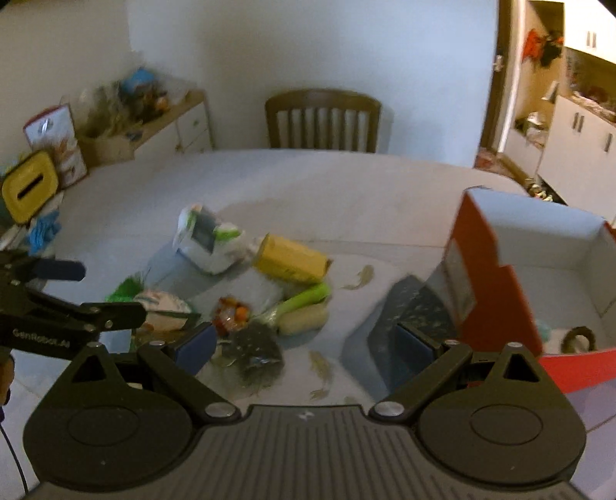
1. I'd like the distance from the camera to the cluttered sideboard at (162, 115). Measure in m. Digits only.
0.884
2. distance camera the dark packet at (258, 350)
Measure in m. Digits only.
0.238
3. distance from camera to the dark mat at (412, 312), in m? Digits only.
0.292
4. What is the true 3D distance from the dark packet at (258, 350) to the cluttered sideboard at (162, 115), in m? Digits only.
1.012
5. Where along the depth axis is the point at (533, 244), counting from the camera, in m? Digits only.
0.303
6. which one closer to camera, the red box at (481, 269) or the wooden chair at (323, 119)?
red box
